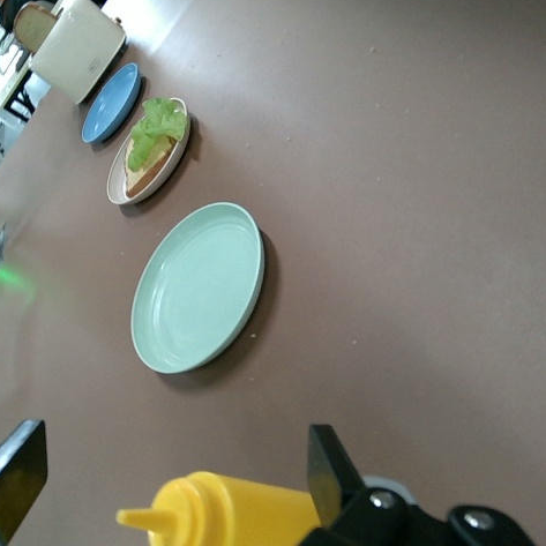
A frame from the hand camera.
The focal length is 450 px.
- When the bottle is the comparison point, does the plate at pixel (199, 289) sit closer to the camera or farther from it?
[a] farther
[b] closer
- a
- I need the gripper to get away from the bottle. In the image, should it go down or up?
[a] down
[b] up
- b
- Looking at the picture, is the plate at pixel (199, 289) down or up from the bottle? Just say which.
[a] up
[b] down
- a
